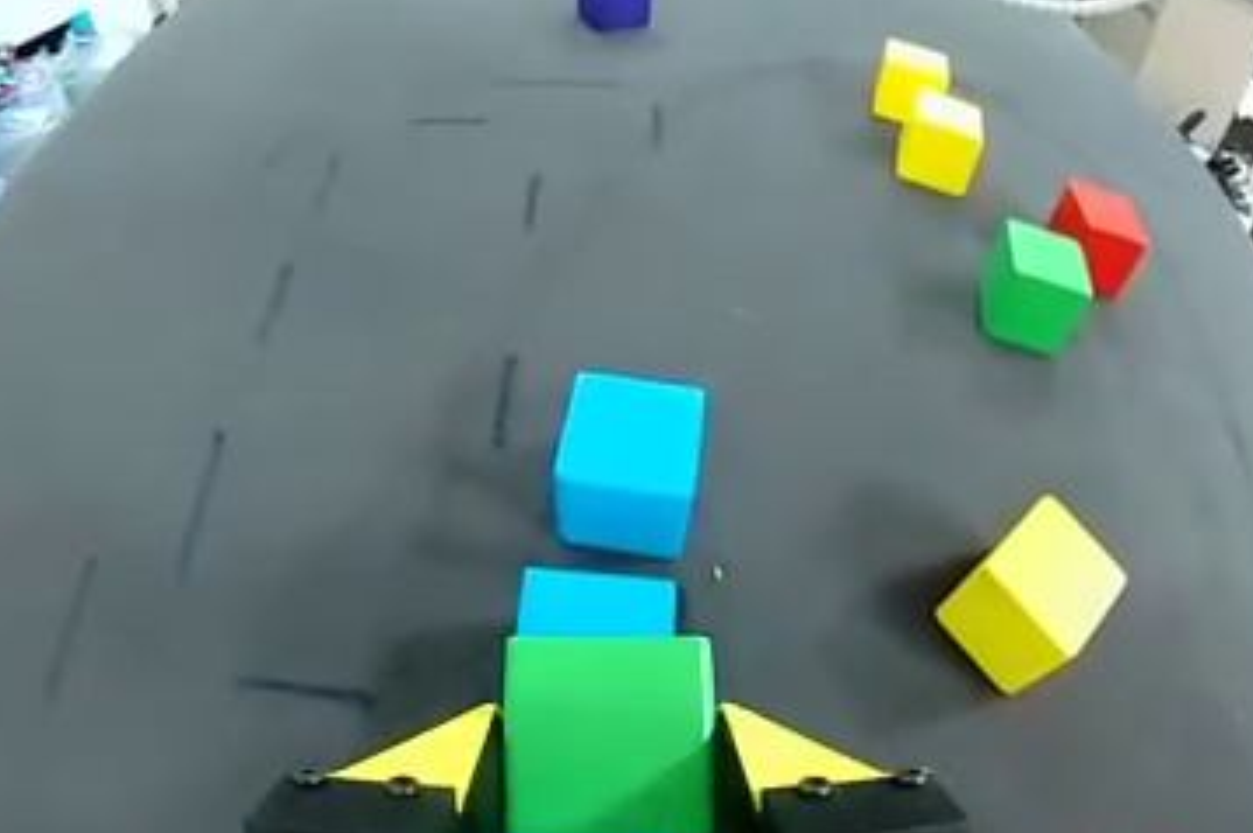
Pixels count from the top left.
Operator: Estimate the distance between the camera and the green cube at (610,715). Answer in mm.
Robot: 99 mm
Operator: Does the blue cube at (631,439) surpass 20 mm in width?
Robot: yes
Operator: depth check: the red cube at (1100,218) vs the yellow cube at (1037,596), which is farther
Robot: the red cube
Operator: Depth reading at the blue cube at (631,439)? Answer in mm.
Robot: 163 mm
Operator: Any idea how far the red cube at (1100,218) is from the blue cube at (631,439)? Answer in mm.
Robot: 205 mm
